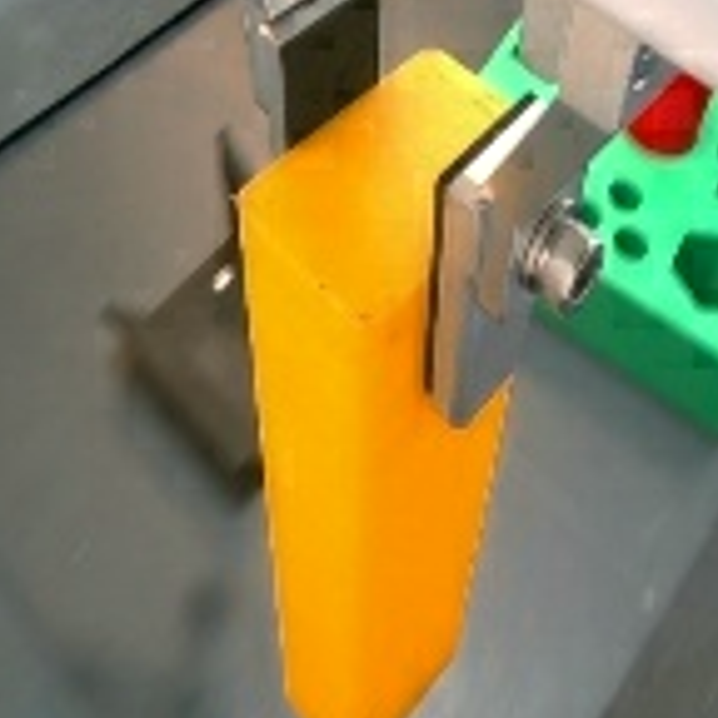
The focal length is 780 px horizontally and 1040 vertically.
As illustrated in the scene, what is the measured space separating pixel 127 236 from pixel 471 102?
44.0cm

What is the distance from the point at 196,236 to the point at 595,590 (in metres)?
0.317

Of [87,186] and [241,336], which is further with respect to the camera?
[87,186]

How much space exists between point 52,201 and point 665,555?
44.6 centimetres

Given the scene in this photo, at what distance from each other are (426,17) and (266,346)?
22.45 inches

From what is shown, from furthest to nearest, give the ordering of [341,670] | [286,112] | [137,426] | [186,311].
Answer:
1. [186,311]
2. [137,426]
3. [341,670]
4. [286,112]

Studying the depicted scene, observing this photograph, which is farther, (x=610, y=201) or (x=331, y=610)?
(x=610, y=201)

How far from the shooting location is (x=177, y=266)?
0.536 m

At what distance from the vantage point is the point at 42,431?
472 mm

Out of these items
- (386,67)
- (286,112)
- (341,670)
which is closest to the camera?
(286,112)

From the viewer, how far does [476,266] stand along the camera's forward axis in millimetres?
111

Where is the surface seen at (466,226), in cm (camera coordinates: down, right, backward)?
(-1.3, 1.5, -10.8)

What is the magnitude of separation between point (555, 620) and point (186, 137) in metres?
0.373

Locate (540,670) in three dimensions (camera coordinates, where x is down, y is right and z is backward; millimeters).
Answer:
(127, 99, -412)

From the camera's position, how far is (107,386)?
19.24 inches

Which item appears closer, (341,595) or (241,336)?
(341,595)

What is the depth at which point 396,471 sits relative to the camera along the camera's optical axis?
15.0 cm

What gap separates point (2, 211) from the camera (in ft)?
1.821

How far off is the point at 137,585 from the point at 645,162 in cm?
38.0

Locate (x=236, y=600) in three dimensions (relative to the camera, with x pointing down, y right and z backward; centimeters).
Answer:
(10.1, -6.8, -42.6)

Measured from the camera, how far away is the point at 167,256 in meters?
0.540

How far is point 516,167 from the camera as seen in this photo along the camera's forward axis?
10.8 cm

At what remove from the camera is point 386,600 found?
0.596 feet
